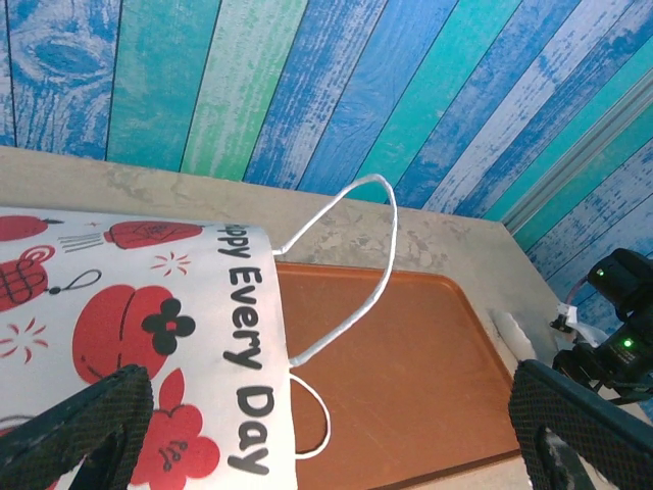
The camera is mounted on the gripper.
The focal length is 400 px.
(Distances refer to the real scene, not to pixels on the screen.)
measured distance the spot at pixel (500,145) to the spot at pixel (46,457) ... 812 mm
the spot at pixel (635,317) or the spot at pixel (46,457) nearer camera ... the spot at pixel (46,457)
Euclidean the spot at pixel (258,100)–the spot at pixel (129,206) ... 216 mm
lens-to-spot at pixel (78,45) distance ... 422 mm
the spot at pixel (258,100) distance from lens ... 535 mm
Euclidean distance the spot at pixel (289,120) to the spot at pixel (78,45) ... 263 mm
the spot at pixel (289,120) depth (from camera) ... 573 mm
